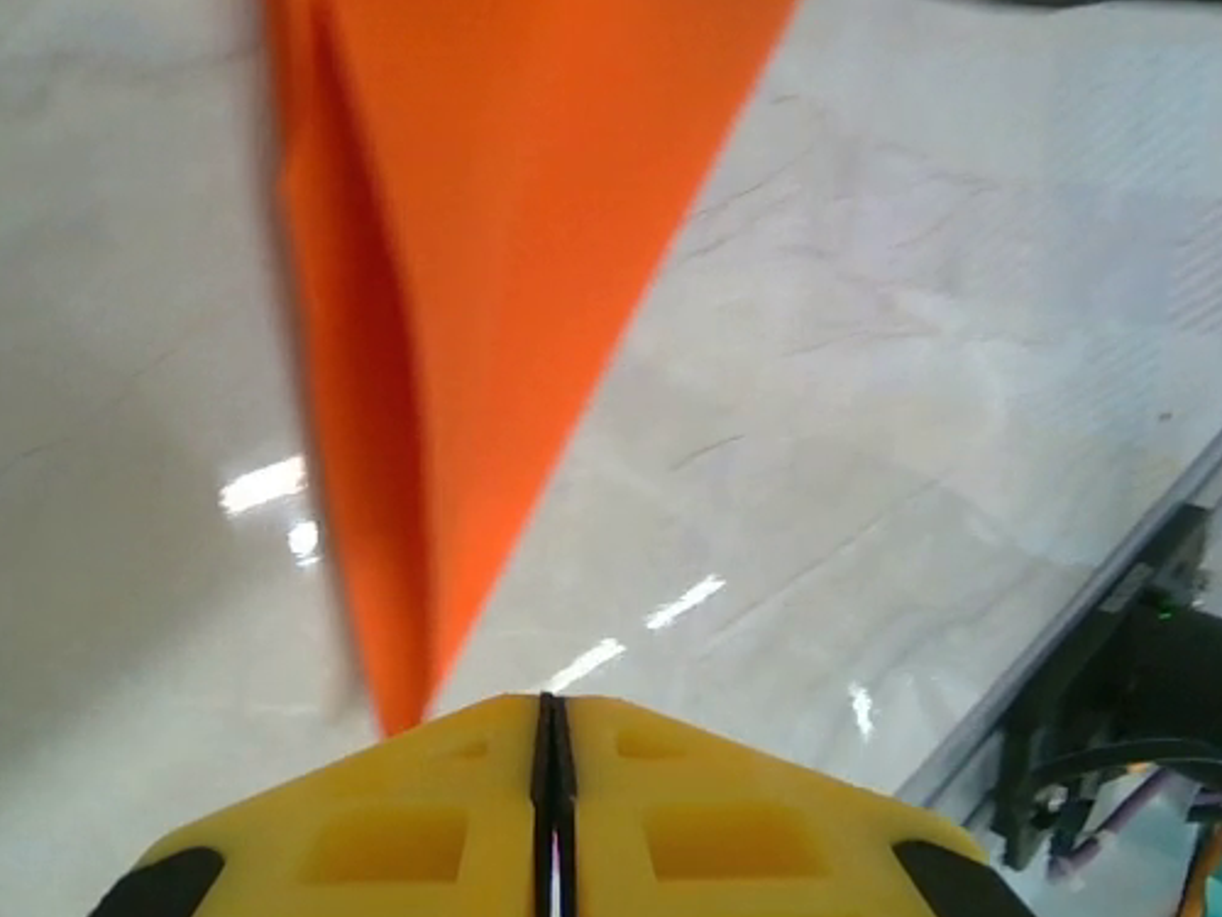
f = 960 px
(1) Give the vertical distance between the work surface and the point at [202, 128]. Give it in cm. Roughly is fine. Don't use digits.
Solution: Zero centimetres.
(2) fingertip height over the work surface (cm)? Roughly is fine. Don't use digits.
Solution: Four centimetres.
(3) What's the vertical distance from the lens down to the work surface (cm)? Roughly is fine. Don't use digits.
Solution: Nine centimetres.
